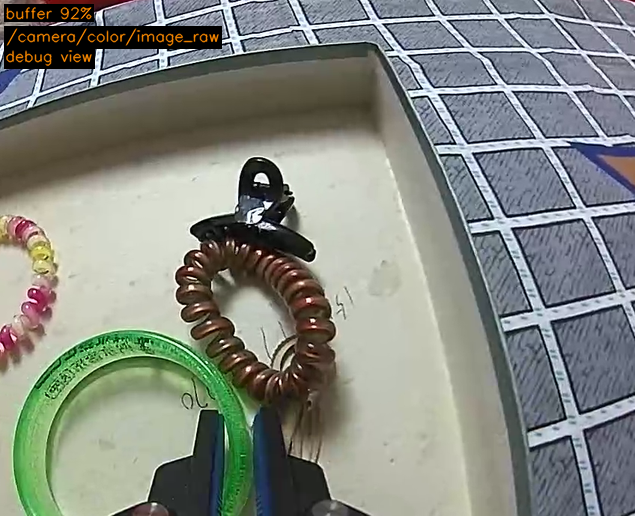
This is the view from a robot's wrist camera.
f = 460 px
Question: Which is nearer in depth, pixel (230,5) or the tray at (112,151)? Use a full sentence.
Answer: Weighing pixel (230,5) against the tray at (112,151) for camera distance, the nearer is the tray at (112,151).

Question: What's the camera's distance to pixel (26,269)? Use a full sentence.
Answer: From where the picture was taken, pixel (26,269) is about 16.0 cm away.

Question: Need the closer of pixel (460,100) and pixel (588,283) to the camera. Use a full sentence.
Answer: Between pixel (460,100) and pixel (588,283), the lens is nearest to pixel (588,283).

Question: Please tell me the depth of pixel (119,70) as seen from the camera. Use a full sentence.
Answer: From the viewpoint of this photo, pixel (119,70) is 24.2 cm away.

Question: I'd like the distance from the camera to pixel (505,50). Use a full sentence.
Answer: Measured from the camera, pixel (505,50) is 23.6 cm away.

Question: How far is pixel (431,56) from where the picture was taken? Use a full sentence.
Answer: Measured from the camera, pixel (431,56) is 23.1 cm away.

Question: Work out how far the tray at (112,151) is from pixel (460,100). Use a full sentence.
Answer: Measured point to point, the tray at (112,151) and pixel (460,100) are 16.5 cm apart.

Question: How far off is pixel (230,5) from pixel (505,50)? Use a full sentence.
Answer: The actual distance between pixel (505,50) and pixel (230,5) is close to 17.2 cm.

